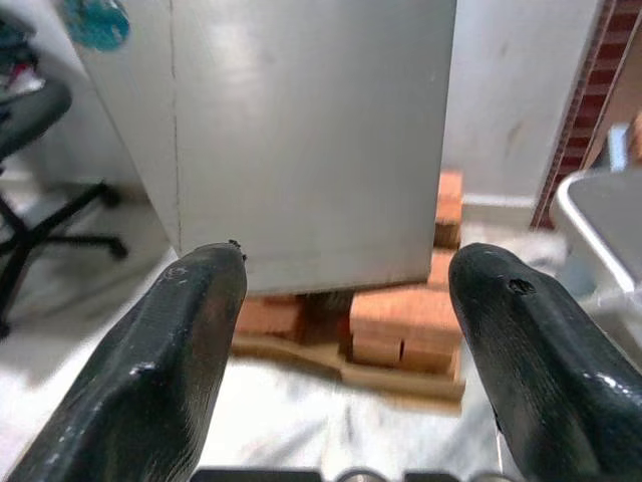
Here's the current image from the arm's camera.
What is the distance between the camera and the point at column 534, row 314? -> From the viewpoint of this photo, the point at column 534, row 314 is 2.6 inches away.
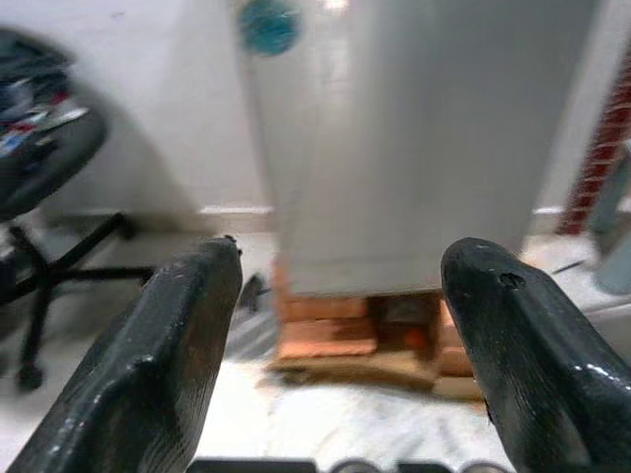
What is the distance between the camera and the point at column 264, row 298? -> From the viewpoint of this photo, the point at column 264, row 298 is 42.1 inches away.
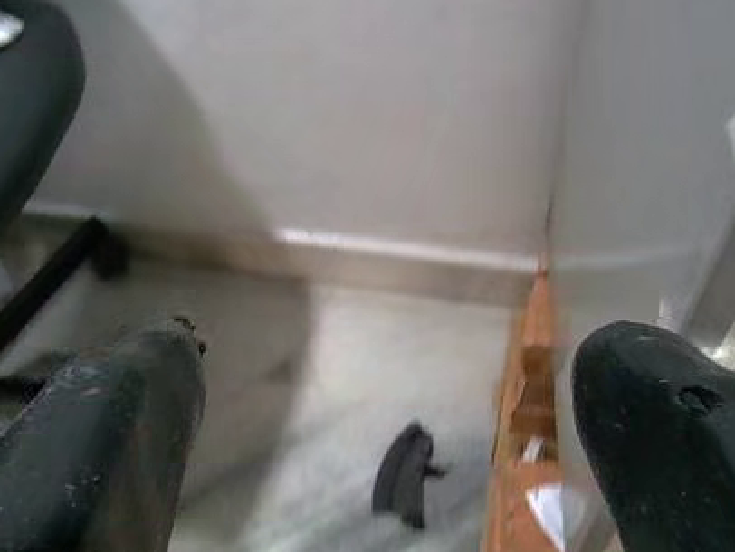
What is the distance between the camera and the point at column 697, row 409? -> From the viewpoint of this photo, the point at column 697, row 409 is 2.9 inches away.
